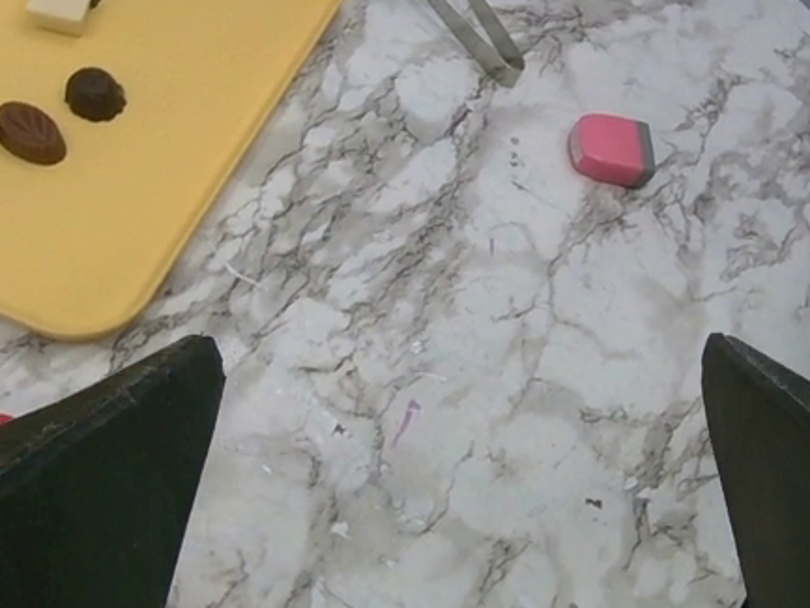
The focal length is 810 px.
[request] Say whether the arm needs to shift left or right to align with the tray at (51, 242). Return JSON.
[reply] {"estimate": "left"}
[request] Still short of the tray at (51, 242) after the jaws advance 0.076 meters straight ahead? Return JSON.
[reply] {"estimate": true}
